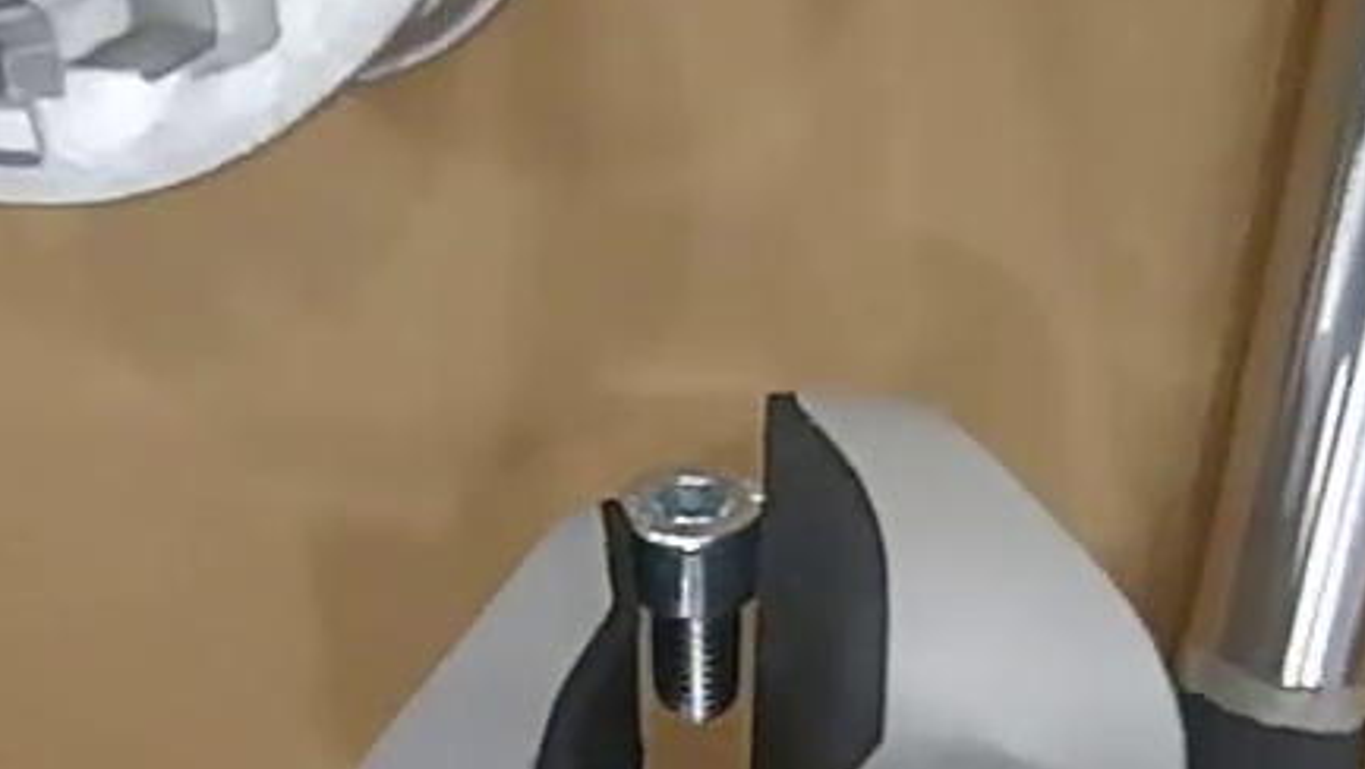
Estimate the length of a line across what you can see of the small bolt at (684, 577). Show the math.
Physical size ~ 1.9 cm
Opposite edges: (684, 471), (684, 720)
Apparent size = 720 - 471 = 249 px
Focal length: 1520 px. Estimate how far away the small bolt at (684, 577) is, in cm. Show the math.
Distance from the camera = focal length * physical size / apparent size = 1520 * 1.9 / 249 = 11.6 cm
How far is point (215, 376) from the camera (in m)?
0.143
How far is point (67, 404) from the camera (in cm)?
14.5
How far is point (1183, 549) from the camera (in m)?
0.138
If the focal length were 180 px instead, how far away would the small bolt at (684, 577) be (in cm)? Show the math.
Distance from the camera = focal length * physical size / apparent size = 180 * 1.9 / 249 = 1.4 cm
